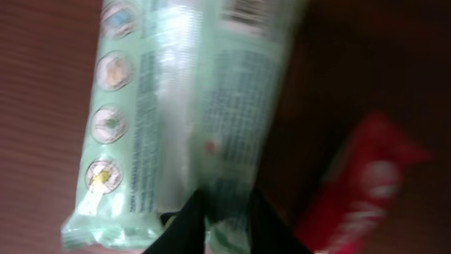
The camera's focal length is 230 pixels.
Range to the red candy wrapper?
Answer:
Approximately 9.2 cm.
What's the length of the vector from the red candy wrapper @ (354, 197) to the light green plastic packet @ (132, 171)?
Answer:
Approximately 8.9 cm.
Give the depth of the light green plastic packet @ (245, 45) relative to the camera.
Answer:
Approximately 8.8 cm.
